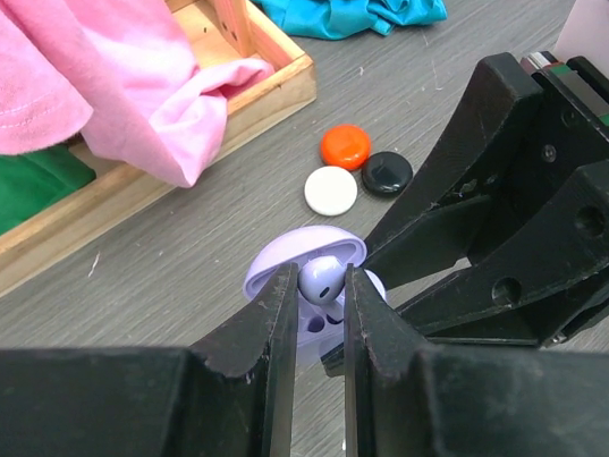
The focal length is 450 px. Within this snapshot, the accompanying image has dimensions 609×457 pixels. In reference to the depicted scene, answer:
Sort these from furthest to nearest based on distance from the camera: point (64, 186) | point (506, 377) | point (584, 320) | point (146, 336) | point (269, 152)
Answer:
point (269, 152) → point (64, 186) → point (146, 336) → point (584, 320) → point (506, 377)

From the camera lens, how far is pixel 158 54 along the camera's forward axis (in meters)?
0.444

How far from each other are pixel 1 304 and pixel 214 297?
190 millimetres

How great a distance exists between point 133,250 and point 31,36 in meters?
0.235

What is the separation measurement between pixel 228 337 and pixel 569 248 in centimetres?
8.9

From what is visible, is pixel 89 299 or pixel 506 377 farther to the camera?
pixel 89 299

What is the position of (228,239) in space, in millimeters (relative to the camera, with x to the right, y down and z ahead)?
(-70, 10, 415)

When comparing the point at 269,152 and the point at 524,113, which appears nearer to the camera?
the point at 524,113

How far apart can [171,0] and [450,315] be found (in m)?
0.538

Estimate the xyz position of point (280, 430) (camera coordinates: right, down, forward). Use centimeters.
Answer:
(-0.4, 3.8, 8.4)

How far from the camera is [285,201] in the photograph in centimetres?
42.9

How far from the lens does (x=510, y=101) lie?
124mm

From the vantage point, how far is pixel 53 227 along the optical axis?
1.252 feet

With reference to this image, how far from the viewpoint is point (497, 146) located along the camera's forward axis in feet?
0.449

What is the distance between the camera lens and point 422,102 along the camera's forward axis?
0.471 metres

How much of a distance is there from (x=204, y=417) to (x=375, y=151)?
42.3 cm

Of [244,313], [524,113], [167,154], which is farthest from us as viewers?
[167,154]

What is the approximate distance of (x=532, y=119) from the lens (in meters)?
0.132

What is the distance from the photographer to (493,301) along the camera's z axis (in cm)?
13.1

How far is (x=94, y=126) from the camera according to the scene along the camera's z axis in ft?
0.859

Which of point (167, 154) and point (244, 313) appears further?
point (167, 154)

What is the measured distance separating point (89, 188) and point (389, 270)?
0.305 metres

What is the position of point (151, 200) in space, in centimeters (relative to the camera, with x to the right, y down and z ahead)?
(-14.7, -2.7, 43.4)
